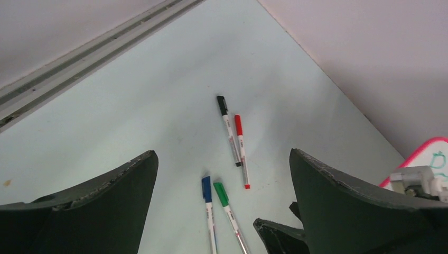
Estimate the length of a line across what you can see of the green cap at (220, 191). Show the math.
Real span ≈ 4.1 cm
Edge pixels: (217, 182), (226, 206)
Span in pixels = √((226 - 217)² + (206 - 182)²) = 26 px
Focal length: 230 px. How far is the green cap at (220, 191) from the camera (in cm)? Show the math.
Depth = focal length × real span / span in pixels = 230 × 4.1 / 26 = 36.3 cm
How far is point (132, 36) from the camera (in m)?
0.42
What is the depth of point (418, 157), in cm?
33.1
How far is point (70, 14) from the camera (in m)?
0.31
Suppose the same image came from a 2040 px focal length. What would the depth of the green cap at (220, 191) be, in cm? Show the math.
Depth = focal length × real span / span in pixels = 2040 × 4.1 / 26 = 321.7 cm
